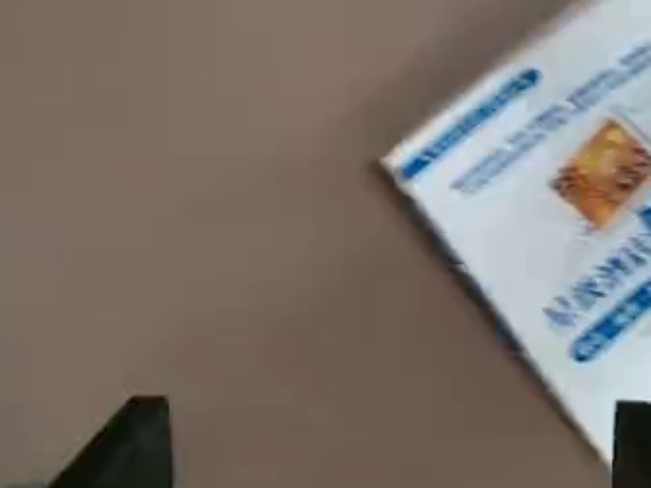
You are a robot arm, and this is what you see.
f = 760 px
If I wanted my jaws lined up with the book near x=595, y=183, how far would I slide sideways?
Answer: 9.1cm right
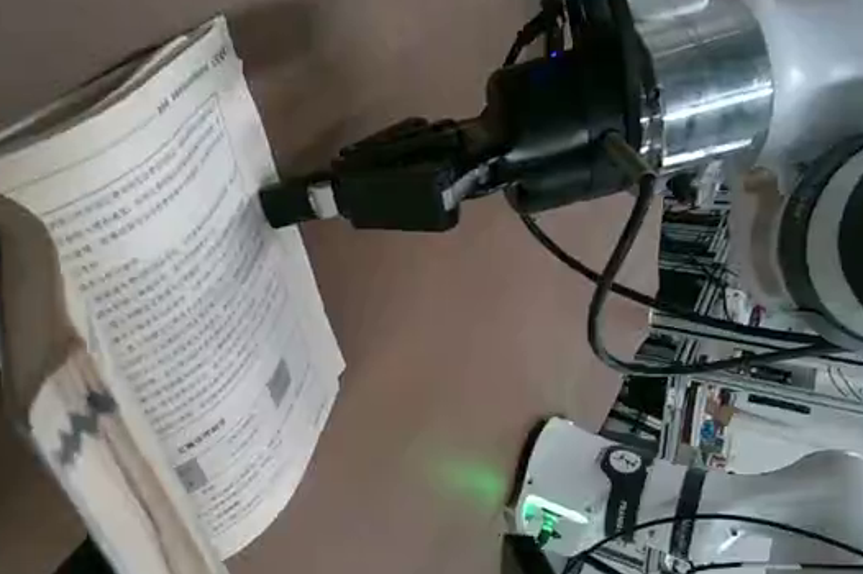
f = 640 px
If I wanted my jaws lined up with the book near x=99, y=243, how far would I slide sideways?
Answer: 9.1cm left
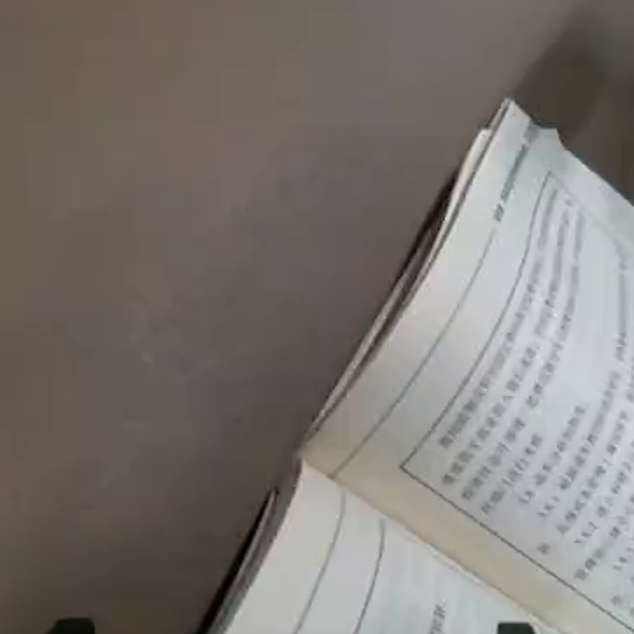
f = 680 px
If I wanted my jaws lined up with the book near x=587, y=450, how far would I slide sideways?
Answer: 7.7cm right
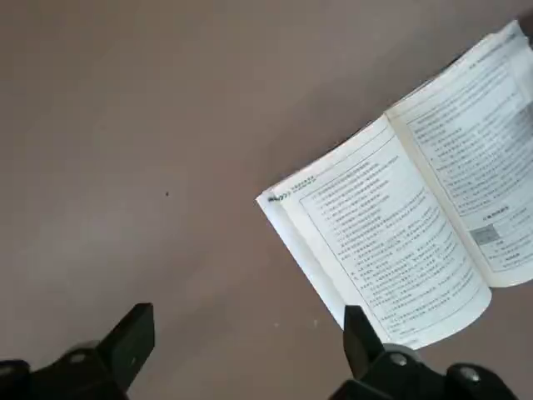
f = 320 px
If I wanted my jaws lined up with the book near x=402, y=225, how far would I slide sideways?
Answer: 14.2cm right
